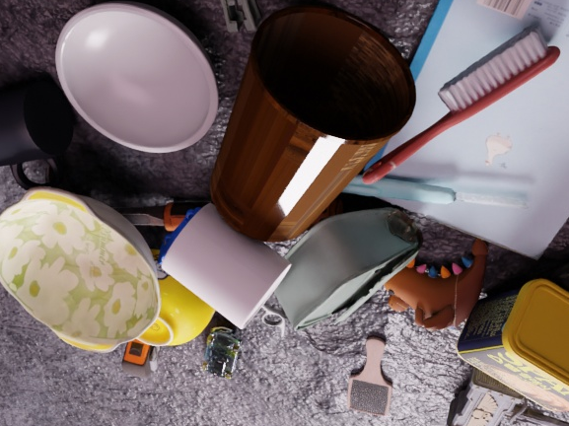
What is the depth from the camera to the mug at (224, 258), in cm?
82.5
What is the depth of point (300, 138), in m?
0.68
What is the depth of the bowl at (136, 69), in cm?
79.0
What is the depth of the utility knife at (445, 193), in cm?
79.3
